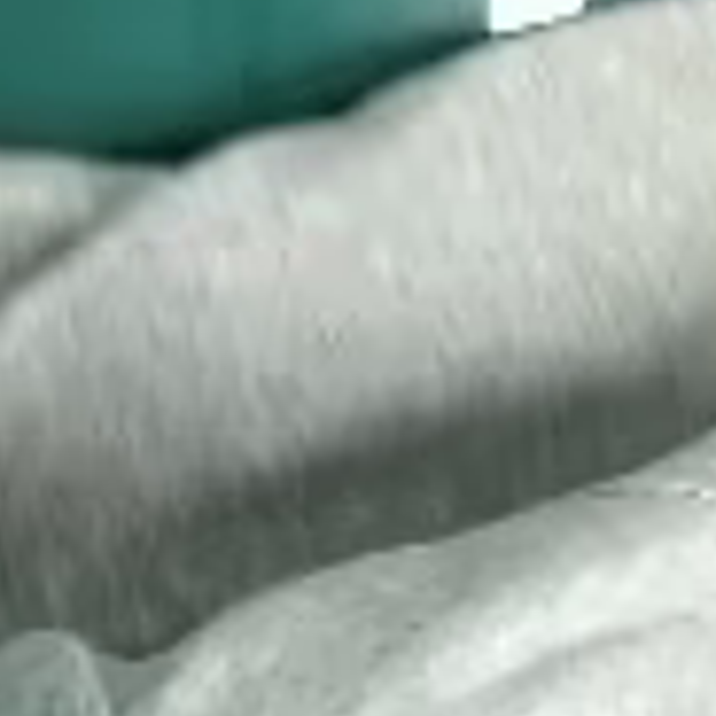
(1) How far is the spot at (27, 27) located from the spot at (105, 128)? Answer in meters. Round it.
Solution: 0.02m
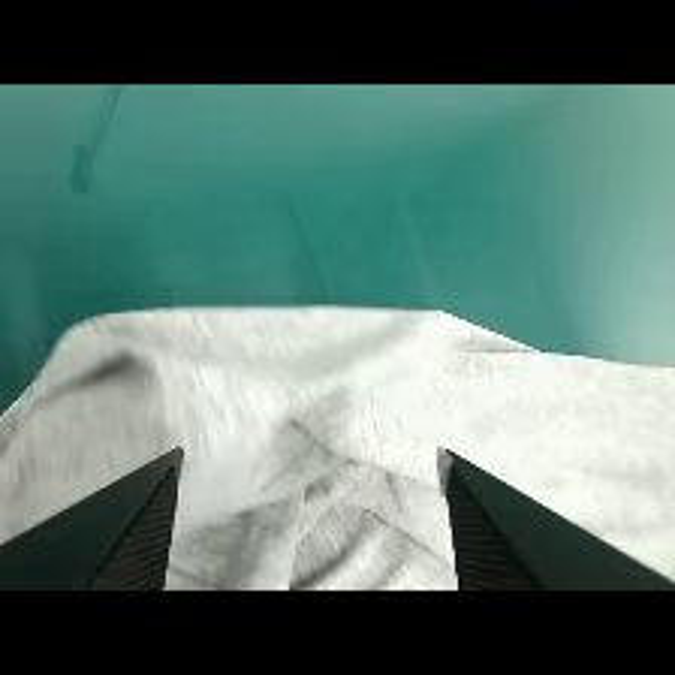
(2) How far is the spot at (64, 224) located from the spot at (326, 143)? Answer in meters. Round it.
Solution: 0.14m
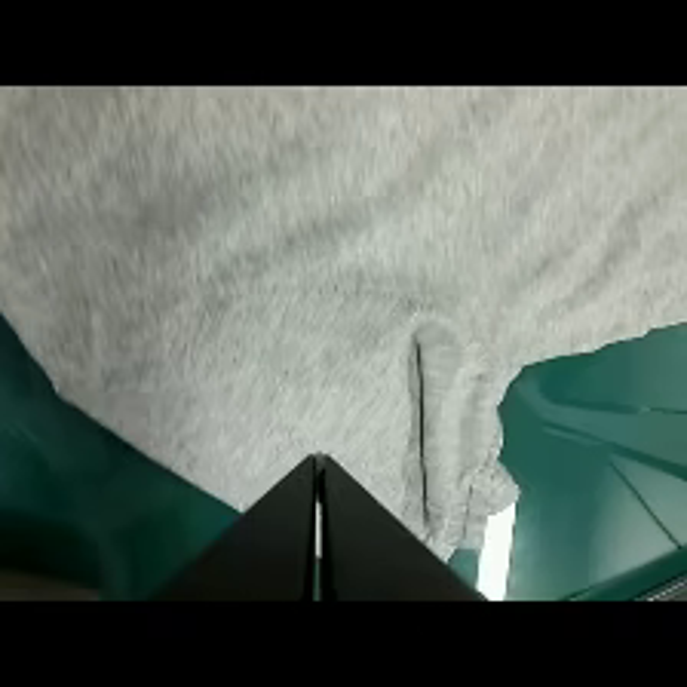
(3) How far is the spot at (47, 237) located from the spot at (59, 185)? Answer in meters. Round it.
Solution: 0.02m
